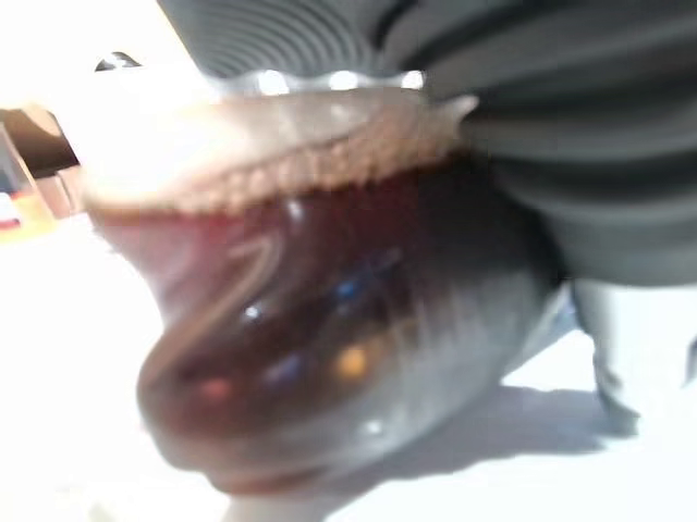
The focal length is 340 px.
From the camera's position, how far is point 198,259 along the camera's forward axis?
0.235ft

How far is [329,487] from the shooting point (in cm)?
9.2

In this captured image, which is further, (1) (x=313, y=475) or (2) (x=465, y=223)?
(1) (x=313, y=475)

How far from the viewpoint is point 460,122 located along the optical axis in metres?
0.075

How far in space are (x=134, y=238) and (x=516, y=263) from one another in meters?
0.081

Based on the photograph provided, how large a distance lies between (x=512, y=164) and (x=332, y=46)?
44 millimetres

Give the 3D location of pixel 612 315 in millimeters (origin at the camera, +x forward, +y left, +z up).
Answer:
(73, -55, -7)

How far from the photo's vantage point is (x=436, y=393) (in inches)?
3.34

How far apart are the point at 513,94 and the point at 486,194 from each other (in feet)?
0.079

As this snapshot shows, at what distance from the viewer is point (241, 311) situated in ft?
0.241

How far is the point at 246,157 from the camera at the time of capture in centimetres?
6.5

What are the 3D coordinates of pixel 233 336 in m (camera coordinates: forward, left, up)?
(0.072, 0.026, -0.012)

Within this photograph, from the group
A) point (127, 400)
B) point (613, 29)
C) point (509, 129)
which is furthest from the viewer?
point (127, 400)

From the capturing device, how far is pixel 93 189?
2.75 inches

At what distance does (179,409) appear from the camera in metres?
0.068

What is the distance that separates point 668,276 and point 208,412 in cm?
9.3

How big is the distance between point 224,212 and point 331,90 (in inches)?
1.26

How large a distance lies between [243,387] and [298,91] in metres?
0.059

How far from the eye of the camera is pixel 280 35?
64mm

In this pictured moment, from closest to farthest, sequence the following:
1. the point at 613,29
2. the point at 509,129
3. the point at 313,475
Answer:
the point at 613,29 < the point at 509,129 < the point at 313,475

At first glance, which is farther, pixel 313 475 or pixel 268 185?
pixel 313 475

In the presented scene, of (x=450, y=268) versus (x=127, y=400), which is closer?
(x=450, y=268)

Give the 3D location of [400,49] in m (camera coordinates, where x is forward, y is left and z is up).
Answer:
(0.066, -0.009, 0.045)
